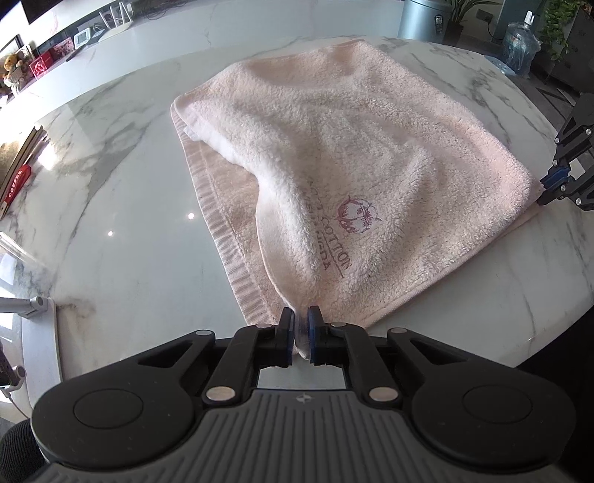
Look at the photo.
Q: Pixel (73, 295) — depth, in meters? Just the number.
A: 0.196
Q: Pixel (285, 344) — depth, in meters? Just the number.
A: 0.099
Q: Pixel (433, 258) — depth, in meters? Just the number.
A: 0.185
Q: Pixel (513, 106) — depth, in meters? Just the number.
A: 0.352
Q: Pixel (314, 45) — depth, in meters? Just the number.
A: 0.389
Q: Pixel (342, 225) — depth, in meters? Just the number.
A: 0.190
